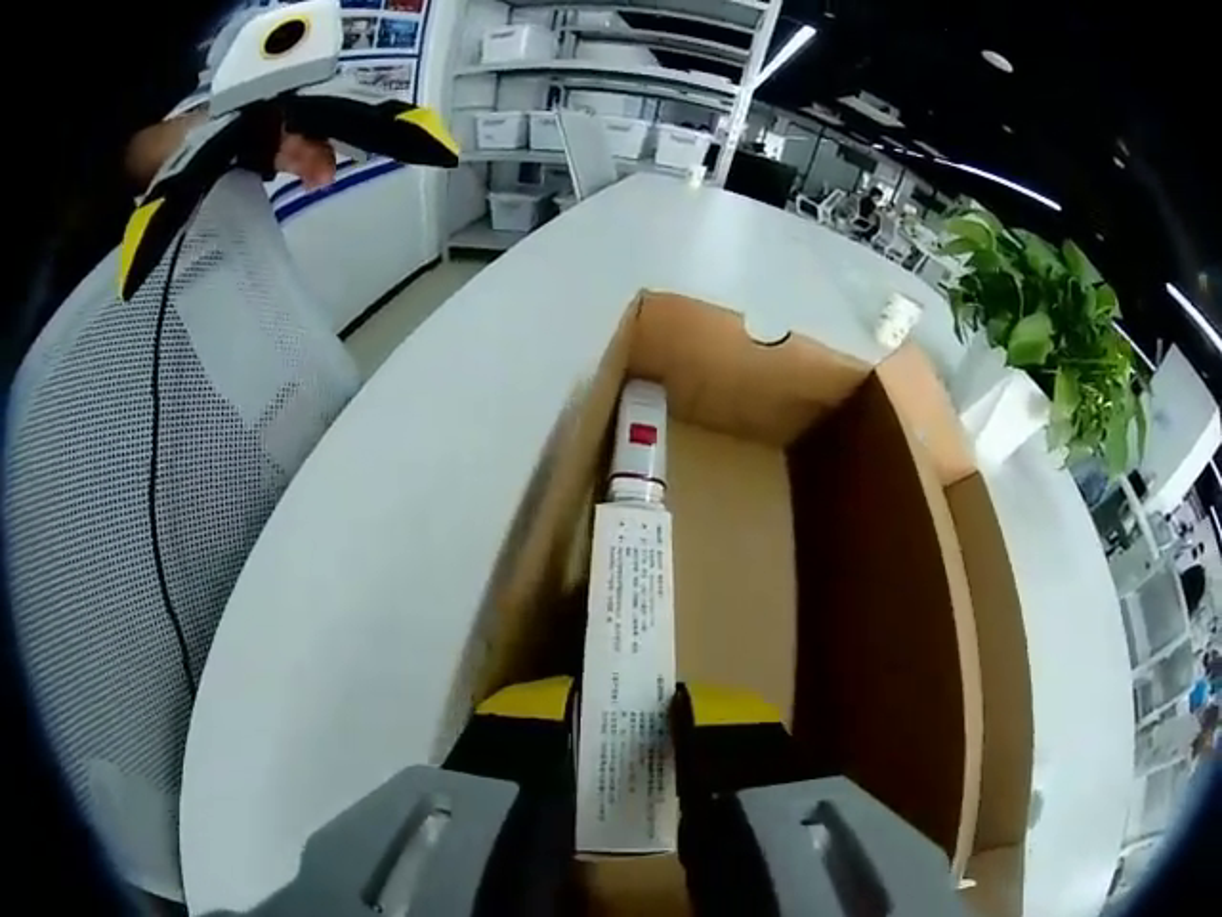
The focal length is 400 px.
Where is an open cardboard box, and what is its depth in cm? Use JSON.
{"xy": [841, 554], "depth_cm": 19.9}
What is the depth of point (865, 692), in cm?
14.1
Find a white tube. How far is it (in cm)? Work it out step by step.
Pixel: (640, 440)
Edge pixels: (615, 440), (665, 444)
Span in pixels = sqrt((665 - 615)**2 + (444 - 440)**2) = 50 px
Physical span ~ 2.6 cm
Distance = focal length * physical span / span in pixels = 400 * 2.6 / 50 = 20.8 cm
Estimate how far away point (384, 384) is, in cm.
24.9
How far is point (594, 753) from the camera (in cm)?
8.9
